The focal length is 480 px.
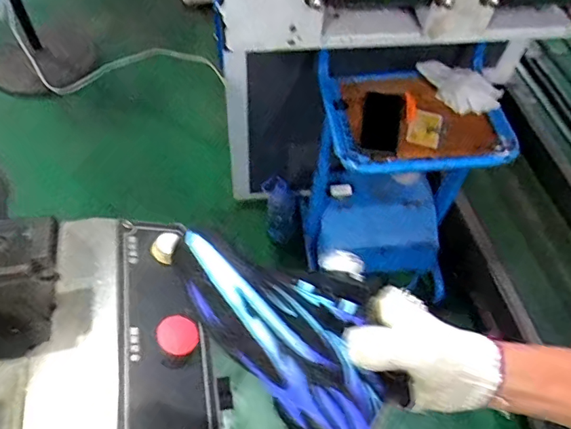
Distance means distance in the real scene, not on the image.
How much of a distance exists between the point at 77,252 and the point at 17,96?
153.1 cm

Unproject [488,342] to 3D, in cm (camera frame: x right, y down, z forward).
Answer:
(16.2, 10.2, 38.6)

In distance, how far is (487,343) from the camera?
0.385 metres

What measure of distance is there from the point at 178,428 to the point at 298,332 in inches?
8.73

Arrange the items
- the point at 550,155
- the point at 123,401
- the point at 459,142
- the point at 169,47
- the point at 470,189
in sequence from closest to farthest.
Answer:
the point at 123,401 → the point at 459,142 → the point at 470,189 → the point at 550,155 → the point at 169,47

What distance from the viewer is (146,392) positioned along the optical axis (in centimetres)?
45.6

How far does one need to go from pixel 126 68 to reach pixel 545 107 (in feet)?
5.046

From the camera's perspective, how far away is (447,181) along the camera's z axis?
1358mm

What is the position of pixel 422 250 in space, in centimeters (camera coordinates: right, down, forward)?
(37.2, 9.9, 131.9)

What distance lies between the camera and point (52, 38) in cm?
198.3

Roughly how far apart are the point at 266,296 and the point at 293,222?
1176mm

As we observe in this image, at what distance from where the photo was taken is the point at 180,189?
191.7 centimetres

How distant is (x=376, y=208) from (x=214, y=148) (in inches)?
29.45

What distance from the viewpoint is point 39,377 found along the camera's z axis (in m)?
0.451

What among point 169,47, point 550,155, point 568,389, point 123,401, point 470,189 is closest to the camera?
point 568,389

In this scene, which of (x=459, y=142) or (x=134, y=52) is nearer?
(x=459, y=142)

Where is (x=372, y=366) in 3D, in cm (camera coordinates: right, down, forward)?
(5.9, 10.3, 32.9)

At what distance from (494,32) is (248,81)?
0.592 meters

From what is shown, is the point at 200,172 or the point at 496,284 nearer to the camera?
the point at 496,284

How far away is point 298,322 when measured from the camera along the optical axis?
311 millimetres

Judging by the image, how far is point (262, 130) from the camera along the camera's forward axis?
51.97 inches

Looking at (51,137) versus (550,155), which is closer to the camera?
(550,155)

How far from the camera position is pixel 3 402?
43.6 centimetres
